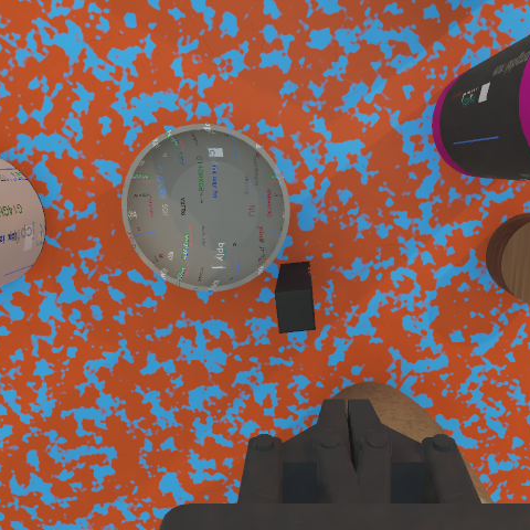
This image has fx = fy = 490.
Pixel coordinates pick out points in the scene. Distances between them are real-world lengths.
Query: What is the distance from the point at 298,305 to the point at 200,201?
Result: 8.9 cm
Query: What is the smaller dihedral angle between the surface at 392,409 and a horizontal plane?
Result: 83 degrees
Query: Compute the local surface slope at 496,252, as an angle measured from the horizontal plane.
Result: 90 degrees
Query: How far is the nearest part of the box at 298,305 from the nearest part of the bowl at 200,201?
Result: 0.7 cm
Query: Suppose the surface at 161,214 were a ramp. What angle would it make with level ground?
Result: 37 degrees
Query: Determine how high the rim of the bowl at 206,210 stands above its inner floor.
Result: 2.4 cm
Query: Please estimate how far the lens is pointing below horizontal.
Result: 78 degrees
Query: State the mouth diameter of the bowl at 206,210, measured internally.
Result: 7.7 cm
